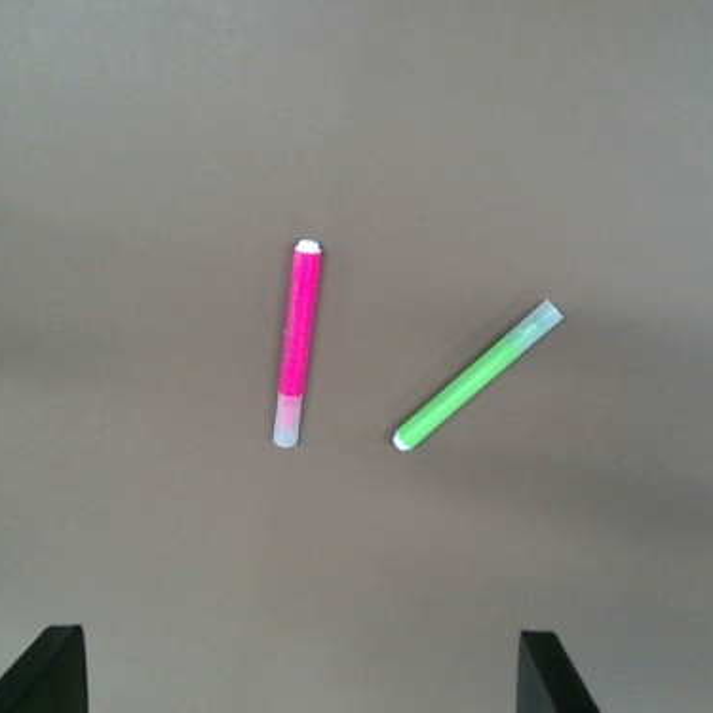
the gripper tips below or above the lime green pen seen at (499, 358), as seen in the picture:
Below.
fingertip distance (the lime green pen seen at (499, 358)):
31 cm.
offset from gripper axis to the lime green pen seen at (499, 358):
Right 10 cm, up 4 cm.
